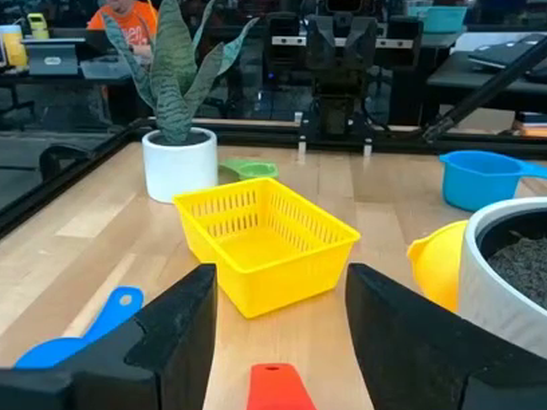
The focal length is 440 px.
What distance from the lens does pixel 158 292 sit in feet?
1.235

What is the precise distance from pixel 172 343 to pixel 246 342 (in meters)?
0.274

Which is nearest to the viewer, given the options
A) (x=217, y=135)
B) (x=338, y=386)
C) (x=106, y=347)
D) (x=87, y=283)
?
(x=106, y=347)

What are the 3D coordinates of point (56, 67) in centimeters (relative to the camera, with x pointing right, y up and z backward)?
(-104.6, 66.3, -200.7)

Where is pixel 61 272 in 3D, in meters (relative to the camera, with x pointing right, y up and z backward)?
(-0.203, -0.065, -0.399)

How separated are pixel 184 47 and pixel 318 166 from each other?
0.942 feet

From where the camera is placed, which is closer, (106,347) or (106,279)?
(106,347)

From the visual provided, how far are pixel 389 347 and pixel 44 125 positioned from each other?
4314mm

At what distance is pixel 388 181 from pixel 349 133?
142mm

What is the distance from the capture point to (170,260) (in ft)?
1.395

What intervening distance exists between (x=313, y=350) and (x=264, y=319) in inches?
1.90

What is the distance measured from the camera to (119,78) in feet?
6.497

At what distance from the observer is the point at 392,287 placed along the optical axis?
92mm

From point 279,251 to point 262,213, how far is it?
0.054 m

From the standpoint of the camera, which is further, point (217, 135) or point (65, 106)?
point (65, 106)

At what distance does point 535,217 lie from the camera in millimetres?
217

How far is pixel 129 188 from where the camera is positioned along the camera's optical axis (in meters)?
0.585

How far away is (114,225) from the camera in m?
0.487

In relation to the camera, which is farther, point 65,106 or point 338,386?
point 65,106

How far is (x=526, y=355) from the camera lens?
0.215 ft

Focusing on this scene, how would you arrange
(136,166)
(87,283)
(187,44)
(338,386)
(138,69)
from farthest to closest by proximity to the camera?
(136,166)
(138,69)
(187,44)
(87,283)
(338,386)

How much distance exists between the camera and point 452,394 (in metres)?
0.064

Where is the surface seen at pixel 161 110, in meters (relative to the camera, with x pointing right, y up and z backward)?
(-0.135, 0.113, -0.511)
